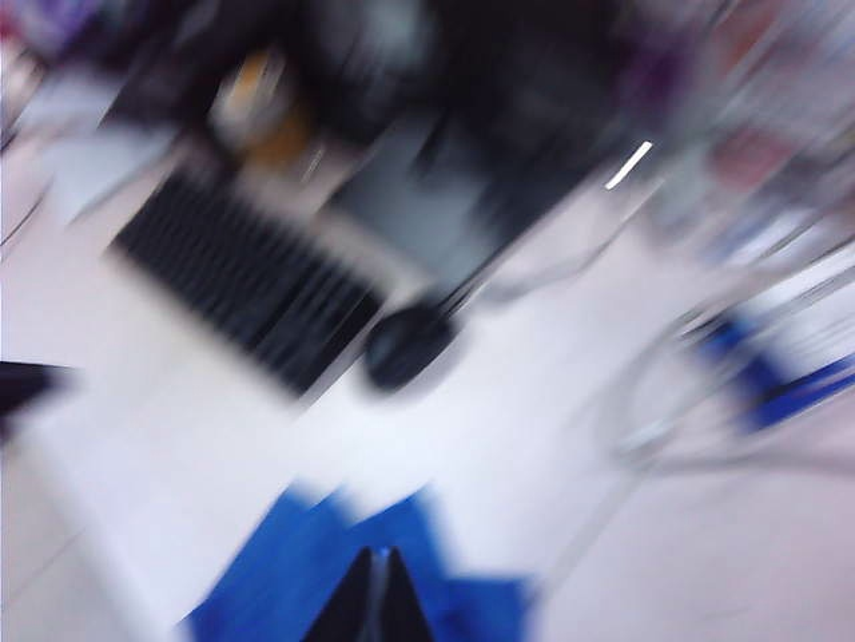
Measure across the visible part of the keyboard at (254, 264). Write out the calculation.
Actual size ~ 13.1 cm
Edges: (206, 324), (285, 226)
Size in pixels = sqrt((285 - 206)**2 + (324 - 226)**2) = 126 px
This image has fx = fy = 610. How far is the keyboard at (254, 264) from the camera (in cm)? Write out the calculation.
Depth = focal length * actual size / size in pixels = 610 * 13.1 / 126 = 63.4 cm
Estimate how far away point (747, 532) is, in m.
0.42
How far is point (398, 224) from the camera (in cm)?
64.6
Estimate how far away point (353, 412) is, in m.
0.55
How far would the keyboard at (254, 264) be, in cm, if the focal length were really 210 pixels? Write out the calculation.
Depth = focal length * actual size / size in pixels = 210 * 13.1 / 126 = 21.8 cm
